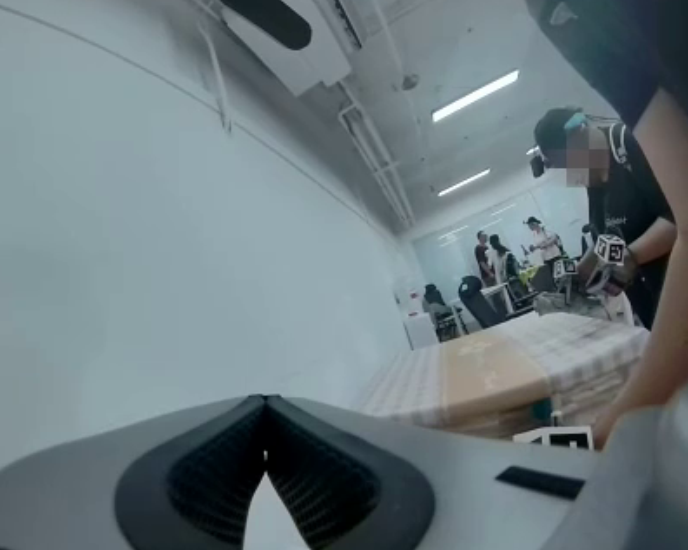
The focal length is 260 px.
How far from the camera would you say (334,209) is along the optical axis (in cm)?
212.7

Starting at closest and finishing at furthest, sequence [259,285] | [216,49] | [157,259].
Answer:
[157,259], [259,285], [216,49]

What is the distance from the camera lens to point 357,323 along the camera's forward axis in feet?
5.174

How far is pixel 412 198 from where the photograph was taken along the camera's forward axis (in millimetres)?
6569

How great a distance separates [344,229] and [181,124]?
1564 mm

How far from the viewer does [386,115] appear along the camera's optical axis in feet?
10.965

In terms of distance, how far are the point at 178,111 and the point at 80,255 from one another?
0.713m

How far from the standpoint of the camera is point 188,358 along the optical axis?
19.12 inches

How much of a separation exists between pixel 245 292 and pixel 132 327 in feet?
1.250

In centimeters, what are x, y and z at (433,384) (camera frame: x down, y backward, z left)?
(41.0, -99.4, -35.3)

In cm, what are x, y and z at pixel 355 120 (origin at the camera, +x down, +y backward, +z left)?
(-144.6, -231.4, -16.9)

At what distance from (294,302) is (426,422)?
61.3 centimetres

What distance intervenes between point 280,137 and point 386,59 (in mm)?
1805

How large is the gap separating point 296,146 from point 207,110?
104.1 cm

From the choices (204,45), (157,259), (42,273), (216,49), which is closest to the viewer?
(42,273)

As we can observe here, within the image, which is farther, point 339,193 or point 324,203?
point 339,193

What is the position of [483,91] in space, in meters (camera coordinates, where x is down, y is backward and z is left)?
(-1.964, -2.558, -1.668)

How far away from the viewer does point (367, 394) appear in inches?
43.68

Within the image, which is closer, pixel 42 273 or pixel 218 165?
pixel 42 273

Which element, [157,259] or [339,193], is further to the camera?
[339,193]

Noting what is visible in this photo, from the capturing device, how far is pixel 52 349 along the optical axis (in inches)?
9.34

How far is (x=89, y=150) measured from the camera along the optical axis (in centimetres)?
37.8

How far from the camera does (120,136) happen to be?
1.543 feet
